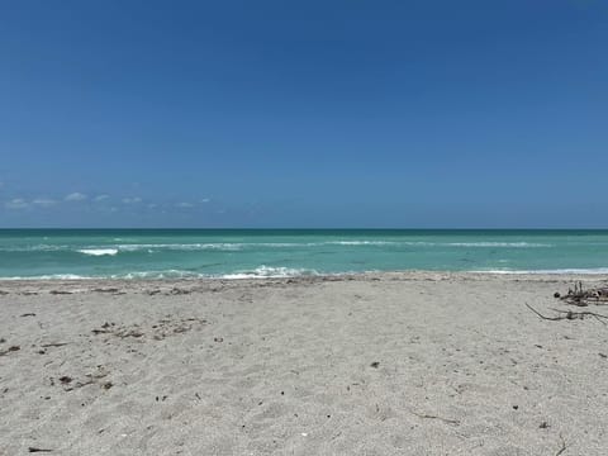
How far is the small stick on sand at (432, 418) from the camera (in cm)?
320.9
